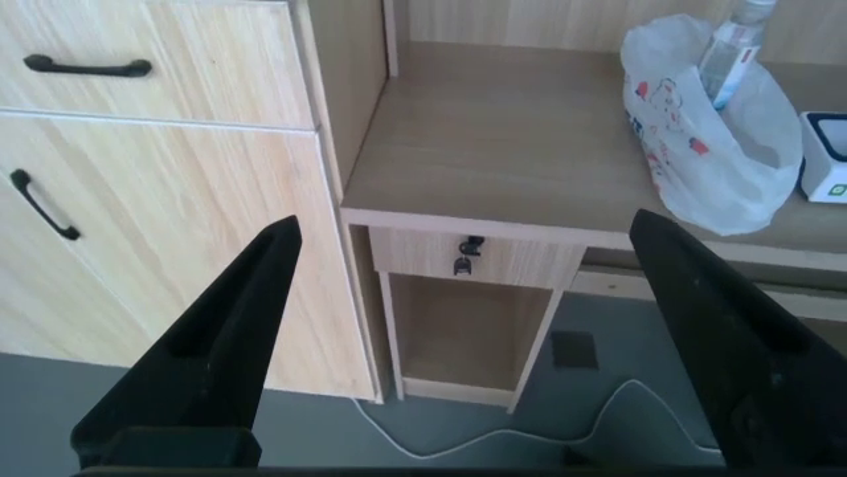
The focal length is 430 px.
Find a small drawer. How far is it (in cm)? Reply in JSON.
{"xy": [516, 263], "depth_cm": 60.4}
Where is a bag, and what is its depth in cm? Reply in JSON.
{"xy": [724, 158], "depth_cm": 45.6}
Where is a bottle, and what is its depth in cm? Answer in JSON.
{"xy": [733, 47], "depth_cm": 52.1}
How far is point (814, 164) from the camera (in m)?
0.539
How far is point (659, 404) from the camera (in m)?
1.091
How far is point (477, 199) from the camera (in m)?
0.559
